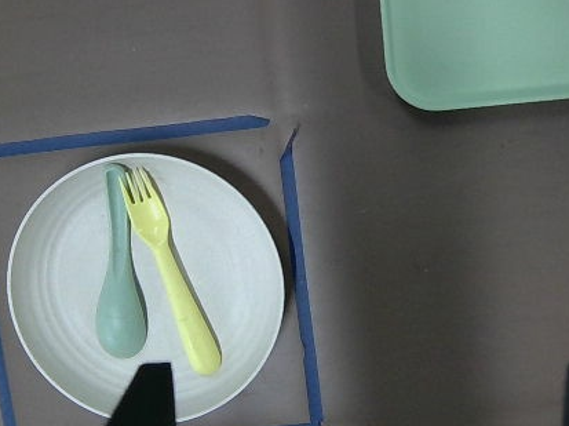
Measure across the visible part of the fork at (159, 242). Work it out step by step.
Actual size ≈ 16.1 cm
Opposite edges: (129, 171), (213, 372)
Size in pixels = √((213 − 129)² + (372 − 171)²) = 218 px
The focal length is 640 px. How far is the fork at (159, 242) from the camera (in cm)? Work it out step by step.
Distance from the camera = focal length × actual size / size in pixels = 640 × 16.1 / 218 = 47.3 cm
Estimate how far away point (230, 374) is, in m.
0.477
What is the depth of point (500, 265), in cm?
46.3
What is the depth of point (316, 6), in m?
0.448
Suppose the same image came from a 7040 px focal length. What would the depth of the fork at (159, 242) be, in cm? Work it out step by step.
Distance from the camera = focal length × actual size / size in pixels = 7040 × 16.1 / 218 = 519.9 cm
